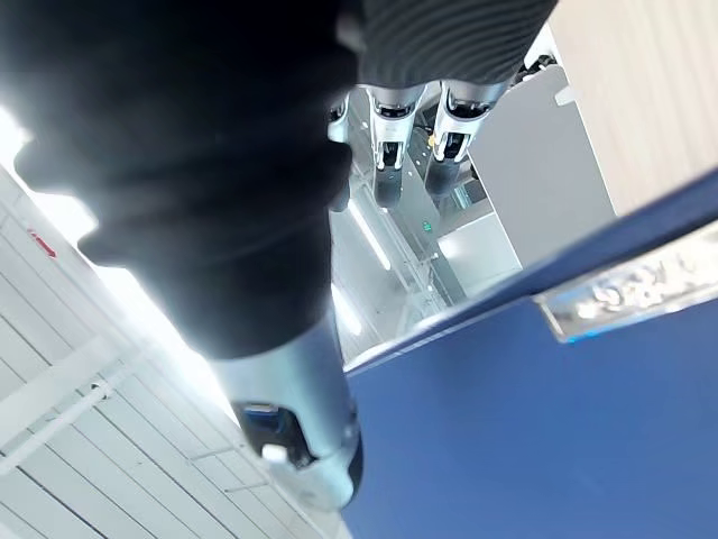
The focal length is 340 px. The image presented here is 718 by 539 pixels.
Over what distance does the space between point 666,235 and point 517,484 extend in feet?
0.36

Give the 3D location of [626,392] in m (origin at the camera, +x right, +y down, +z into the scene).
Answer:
(0.092, 0.036, 0.111)

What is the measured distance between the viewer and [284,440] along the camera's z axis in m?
0.09

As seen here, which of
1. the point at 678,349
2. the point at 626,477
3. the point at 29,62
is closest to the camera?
the point at 29,62

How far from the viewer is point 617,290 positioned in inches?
3.88

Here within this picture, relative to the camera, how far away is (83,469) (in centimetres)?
169.2

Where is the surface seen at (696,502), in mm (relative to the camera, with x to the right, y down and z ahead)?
(125, 79, 117)

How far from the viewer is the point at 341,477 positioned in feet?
0.32

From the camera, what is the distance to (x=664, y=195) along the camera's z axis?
94 millimetres

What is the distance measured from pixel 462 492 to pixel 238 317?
14.3cm

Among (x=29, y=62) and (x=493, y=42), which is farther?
(x=493, y=42)

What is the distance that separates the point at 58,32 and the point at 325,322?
62mm

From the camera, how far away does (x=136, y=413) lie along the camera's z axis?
185.7cm

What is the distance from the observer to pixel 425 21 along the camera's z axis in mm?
65

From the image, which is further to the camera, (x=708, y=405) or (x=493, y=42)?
(x=708, y=405)

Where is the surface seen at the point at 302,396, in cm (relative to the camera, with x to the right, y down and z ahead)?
(-1.1, 2.7, 8.0)

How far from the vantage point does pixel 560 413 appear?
122mm

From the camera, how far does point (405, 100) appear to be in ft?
0.47

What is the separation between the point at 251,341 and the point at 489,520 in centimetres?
15.2

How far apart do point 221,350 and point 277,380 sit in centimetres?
1.4

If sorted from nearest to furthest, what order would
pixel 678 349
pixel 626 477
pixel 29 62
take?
pixel 29 62 → pixel 678 349 → pixel 626 477

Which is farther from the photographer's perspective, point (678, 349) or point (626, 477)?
point (626, 477)
